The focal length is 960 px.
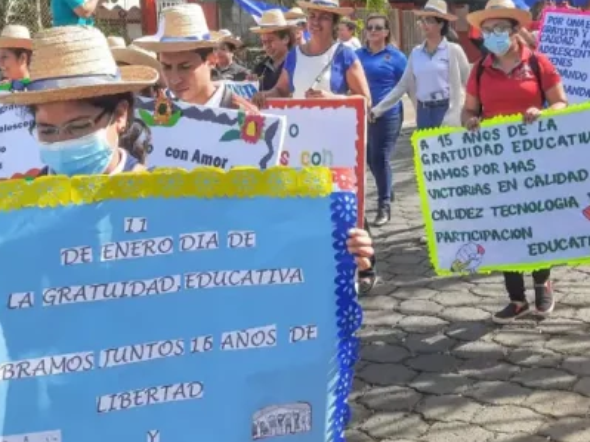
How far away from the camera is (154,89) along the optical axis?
5284 millimetres

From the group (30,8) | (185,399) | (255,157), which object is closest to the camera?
(185,399)

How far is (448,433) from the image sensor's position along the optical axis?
4398mm

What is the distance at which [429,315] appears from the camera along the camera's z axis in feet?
19.9

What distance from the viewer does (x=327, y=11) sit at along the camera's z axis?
6.67m

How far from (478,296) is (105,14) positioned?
1058 centimetres

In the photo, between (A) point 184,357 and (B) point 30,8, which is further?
(B) point 30,8

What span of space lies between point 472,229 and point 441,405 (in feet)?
4.02

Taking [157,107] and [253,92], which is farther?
[253,92]

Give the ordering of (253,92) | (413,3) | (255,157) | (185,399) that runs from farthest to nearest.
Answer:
(413,3) → (253,92) → (255,157) → (185,399)

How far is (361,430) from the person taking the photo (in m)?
4.48

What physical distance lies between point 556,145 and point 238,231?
128 inches

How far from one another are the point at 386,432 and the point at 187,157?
1.59m

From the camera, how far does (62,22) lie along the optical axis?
29.0 ft

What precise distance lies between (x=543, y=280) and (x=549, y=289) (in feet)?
0.26

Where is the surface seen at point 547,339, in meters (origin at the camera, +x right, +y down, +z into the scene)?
(1.45, 0.68, 5.50)

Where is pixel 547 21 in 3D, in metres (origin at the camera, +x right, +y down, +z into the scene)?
(2.37, -1.87, 8.96)

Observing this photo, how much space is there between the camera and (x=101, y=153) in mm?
2740

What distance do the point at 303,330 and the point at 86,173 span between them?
0.76m

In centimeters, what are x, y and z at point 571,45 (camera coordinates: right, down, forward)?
(251, -160, 865)

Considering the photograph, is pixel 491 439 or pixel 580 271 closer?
pixel 491 439

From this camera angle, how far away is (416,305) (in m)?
6.28

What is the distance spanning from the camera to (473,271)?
5563 millimetres
